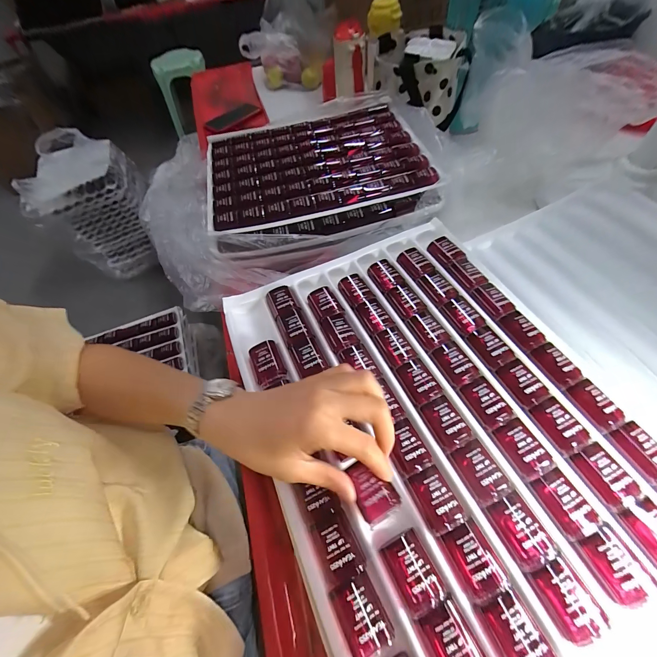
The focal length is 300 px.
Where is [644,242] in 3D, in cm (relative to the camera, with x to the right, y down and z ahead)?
(42.7, -11.6, 40.8)

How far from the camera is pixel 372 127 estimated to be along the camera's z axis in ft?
1.916

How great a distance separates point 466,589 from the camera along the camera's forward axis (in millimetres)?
209

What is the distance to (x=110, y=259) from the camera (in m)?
1.519

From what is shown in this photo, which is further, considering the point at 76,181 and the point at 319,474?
the point at 76,181

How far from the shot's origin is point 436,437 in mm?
263

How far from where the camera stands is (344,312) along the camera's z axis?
1.103 ft

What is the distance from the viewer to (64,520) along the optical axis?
182mm

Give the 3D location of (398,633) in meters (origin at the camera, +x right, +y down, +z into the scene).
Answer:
(0.046, 0.203, 0.201)

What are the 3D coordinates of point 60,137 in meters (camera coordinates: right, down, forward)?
(-1.301, -0.923, 1.462)

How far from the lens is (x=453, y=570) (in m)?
0.215

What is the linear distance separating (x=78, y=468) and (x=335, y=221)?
431 millimetres

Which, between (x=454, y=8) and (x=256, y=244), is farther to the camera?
(x=454, y=8)

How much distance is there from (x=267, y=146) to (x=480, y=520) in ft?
2.253

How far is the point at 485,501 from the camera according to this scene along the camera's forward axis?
232 mm

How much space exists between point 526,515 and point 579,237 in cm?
42.2

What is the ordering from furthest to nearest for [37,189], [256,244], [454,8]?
[37,189]
[454,8]
[256,244]

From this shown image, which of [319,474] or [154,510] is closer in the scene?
[319,474]

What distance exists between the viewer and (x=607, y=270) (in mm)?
426

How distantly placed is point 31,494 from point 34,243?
1.980 metres

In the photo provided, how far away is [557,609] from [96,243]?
1892mm

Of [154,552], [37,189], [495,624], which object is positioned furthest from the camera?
[37,189]

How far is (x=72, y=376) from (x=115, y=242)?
1.561 metres
